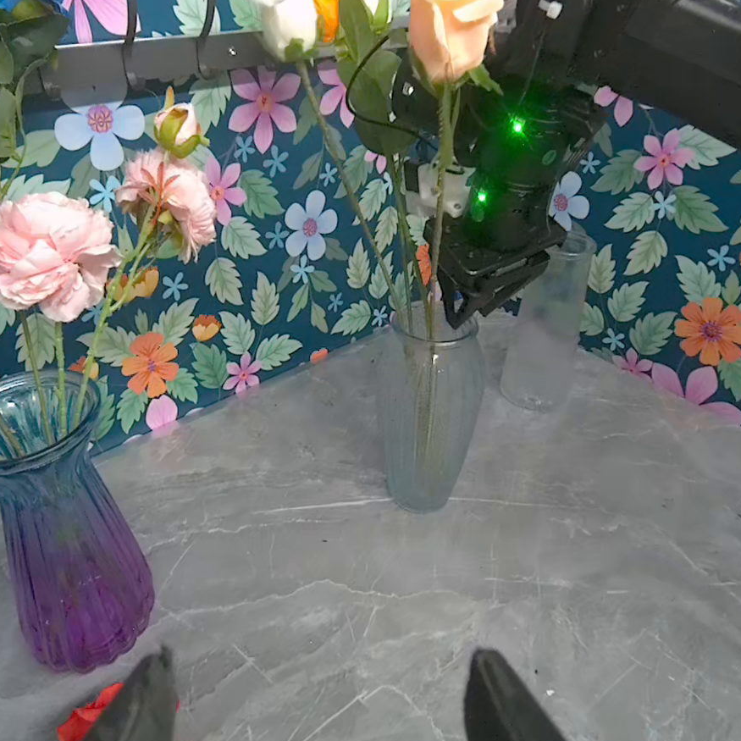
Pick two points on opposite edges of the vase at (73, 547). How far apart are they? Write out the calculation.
True size: about 22.9 cm
Opposite edges: (2, 378), (119, 655)
Size in pixels = sqrt((119 - 2)^2 + (655 - 378)^2) = 301 px
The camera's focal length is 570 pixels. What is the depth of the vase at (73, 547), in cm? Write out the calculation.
Distance from the camera = focal length * true size / size in pixels = 570 * 22.9 / 301 = 43.4 cm
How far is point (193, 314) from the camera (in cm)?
71.4
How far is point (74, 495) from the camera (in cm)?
40.6
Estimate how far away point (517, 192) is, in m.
0.40
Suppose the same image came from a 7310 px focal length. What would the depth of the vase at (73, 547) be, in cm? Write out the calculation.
Distance from the camera = focal length * true size / size in pixels = 7310 * 22.9 / 301 = 556.1 cm
